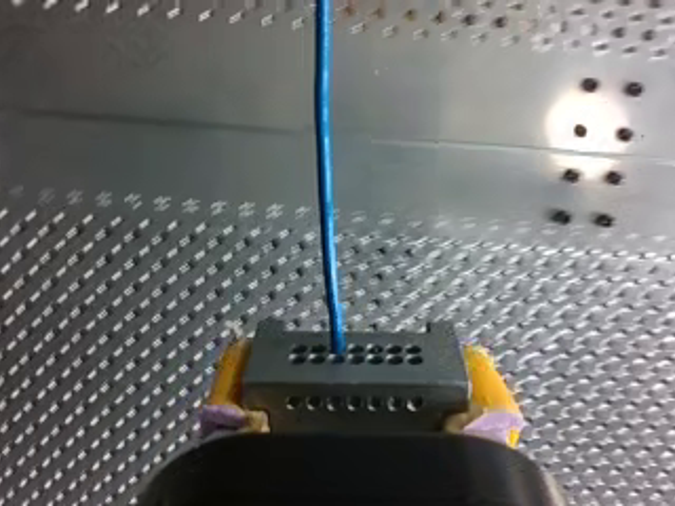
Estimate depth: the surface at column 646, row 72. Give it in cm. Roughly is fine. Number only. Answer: 43
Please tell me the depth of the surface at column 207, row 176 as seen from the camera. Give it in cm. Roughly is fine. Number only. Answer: 45
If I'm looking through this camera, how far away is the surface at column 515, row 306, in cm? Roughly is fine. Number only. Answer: 47
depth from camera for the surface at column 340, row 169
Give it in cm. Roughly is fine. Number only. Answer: 45
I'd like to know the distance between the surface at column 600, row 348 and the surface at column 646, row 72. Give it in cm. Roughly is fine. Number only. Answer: 20
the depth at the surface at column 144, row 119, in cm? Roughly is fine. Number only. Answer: 44
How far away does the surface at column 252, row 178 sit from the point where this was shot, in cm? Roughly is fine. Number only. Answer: 45
